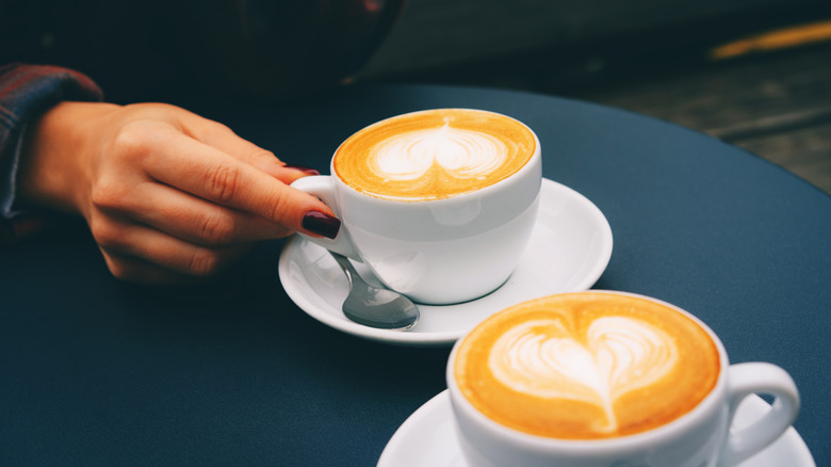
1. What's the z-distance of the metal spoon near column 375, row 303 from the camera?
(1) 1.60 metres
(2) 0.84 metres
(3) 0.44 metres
(3)
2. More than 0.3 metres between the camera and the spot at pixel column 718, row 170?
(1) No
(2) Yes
(2)
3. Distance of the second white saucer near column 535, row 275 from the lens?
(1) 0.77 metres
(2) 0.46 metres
(2)
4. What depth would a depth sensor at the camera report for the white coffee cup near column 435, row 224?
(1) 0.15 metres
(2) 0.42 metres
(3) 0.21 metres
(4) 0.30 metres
(2)
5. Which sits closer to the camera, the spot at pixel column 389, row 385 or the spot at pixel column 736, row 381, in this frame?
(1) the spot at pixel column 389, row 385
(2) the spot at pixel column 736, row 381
(2)
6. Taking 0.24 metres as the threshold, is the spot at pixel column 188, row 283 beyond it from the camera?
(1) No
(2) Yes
(2)
